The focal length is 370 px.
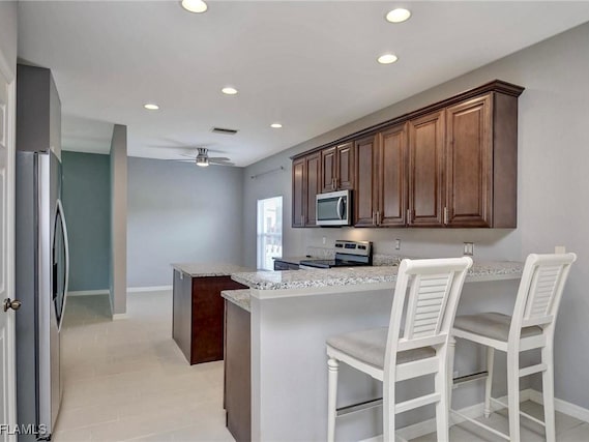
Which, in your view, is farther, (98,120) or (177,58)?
(98,120)

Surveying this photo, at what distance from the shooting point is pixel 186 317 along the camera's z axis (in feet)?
12.3

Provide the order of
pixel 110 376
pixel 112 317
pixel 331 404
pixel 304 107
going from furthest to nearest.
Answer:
pixel 112 317
pixel 304 107
pixel 110 376
pixel 331 404

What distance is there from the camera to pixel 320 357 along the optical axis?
1.98 meters

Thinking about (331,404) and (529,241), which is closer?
(331,404)

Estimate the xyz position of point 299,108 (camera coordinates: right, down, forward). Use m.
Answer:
(0.06, -1.28, 4.23)

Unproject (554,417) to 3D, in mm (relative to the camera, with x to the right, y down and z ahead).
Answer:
(1578, 1194, 2212)

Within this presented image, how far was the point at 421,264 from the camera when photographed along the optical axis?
1.46m

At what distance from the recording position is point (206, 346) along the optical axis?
3.63 metres

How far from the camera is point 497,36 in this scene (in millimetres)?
2541

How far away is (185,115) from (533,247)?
385 centimetres

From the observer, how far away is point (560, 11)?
88.2 inches

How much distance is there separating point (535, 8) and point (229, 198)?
6972mm

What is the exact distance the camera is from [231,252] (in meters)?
8.48

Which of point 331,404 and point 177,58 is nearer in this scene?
point 331,404

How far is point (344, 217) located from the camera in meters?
4.18

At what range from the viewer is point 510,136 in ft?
8.89

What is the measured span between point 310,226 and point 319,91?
1.88 meters

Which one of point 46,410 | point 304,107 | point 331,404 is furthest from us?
point 304,107

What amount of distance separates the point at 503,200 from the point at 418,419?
1.62m

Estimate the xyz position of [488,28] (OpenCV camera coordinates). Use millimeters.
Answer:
(1285, -1277, 2432)

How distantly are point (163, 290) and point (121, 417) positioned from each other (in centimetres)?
527

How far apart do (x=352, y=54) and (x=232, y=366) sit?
2.38 metres
